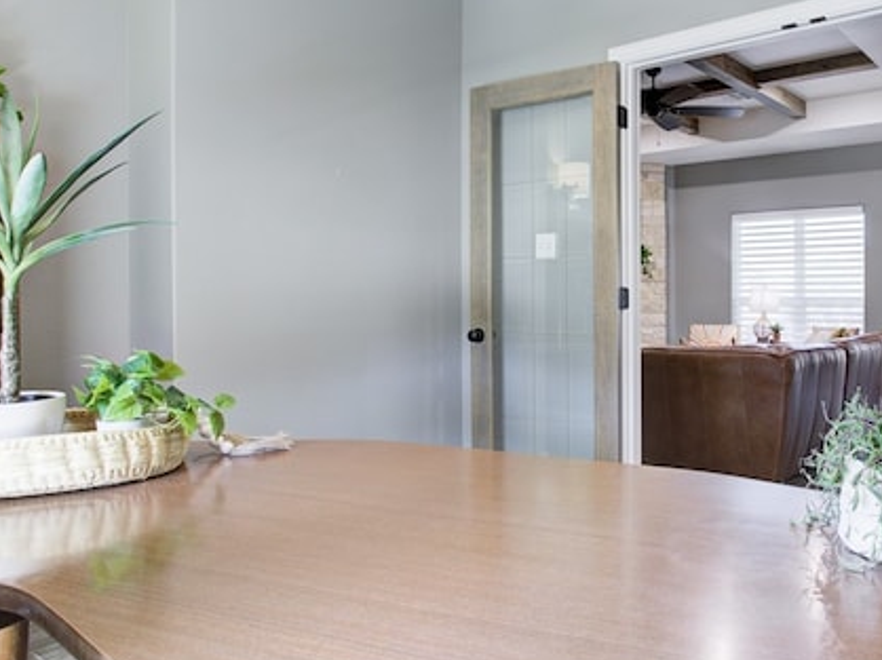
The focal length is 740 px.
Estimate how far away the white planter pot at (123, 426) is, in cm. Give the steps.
Endpoints: (95, 426), (150, 424)
Actual size ≈ 9.3 cm
Size in the image = sqrt((150 - 95)^2 + (426 - 424)^2) = 55 px
Depth = focal length * actual size / size in the image = 740 * 9.3 / 55 = 125.1 cm
